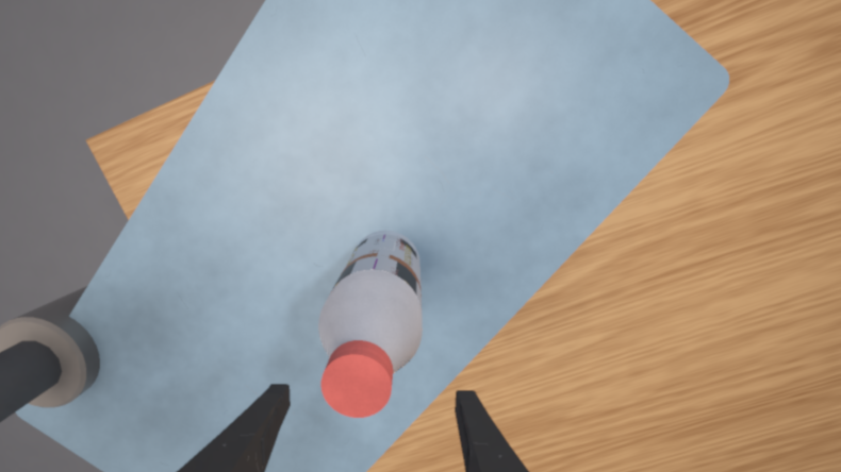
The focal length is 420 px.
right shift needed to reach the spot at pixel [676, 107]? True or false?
True
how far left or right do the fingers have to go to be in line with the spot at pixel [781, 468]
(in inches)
Right 13.9 inches
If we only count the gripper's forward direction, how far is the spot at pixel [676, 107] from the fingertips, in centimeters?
Approx. 19.9 centimeters
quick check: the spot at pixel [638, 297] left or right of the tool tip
Right
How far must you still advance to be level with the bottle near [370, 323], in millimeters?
Approx. 49 millimeters
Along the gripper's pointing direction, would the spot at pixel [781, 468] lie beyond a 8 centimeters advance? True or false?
True
